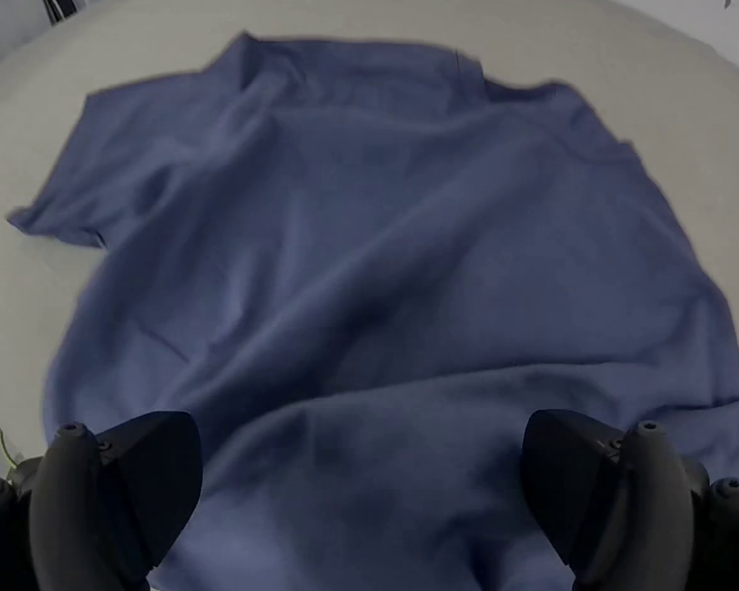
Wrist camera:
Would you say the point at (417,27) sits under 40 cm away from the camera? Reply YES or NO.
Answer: YES.
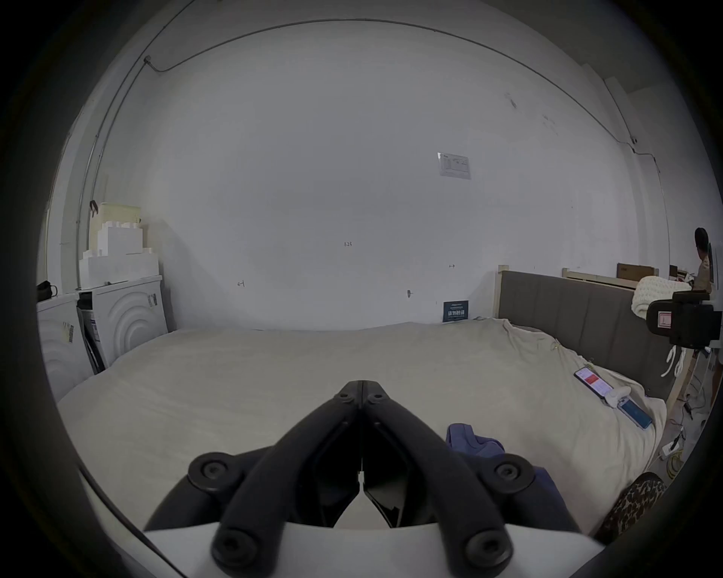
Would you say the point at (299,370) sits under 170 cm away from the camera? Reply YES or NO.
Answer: YES.
